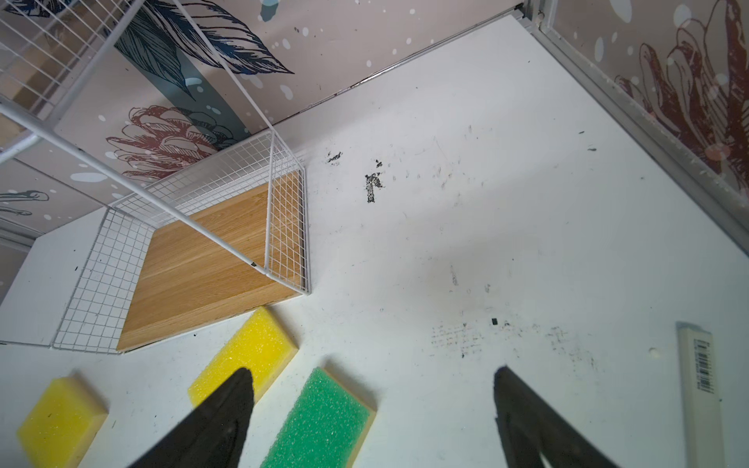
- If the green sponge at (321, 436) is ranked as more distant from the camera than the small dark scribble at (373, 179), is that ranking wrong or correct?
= wrong
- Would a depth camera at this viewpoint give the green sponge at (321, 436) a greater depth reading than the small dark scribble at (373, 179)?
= no
